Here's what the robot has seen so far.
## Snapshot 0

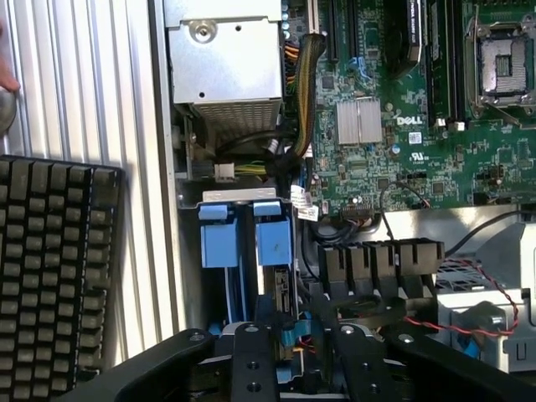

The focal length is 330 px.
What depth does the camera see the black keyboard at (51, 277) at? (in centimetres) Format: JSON {"estimate_cm": 32.5}
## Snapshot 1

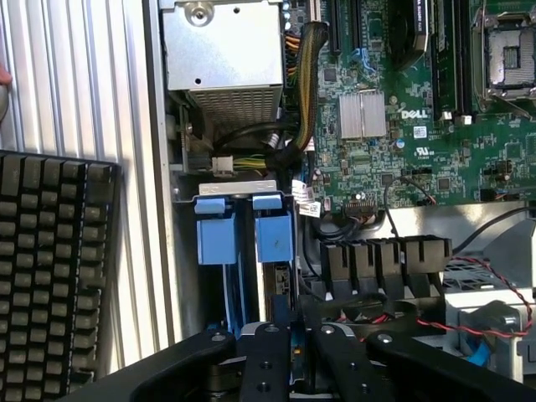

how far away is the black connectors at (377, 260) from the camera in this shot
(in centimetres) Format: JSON {"estimate_cm": 26.2}
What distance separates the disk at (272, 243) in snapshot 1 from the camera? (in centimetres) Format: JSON {"estimate_cm": 19.3}
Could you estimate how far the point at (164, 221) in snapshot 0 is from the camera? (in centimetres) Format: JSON {"estimate_cm": 36.2}
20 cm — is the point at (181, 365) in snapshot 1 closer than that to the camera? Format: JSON {"estimate": true}
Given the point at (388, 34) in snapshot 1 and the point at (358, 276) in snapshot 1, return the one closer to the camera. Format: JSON {"estimate": "point at (358, 276) in snapshot 1"}
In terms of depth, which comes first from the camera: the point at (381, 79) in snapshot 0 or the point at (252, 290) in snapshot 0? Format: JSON {"estimate": "point at (252, 290) in snapshot 0"}
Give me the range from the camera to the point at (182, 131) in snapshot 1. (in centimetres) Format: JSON {"estimate_cm": 20.3}
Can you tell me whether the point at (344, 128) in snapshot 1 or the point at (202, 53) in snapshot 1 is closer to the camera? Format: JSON {"estimate": "point at (202, 53) in snapshot 1"}
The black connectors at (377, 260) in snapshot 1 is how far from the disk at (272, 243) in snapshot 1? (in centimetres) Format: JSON {"estimate_cm": 11.1}
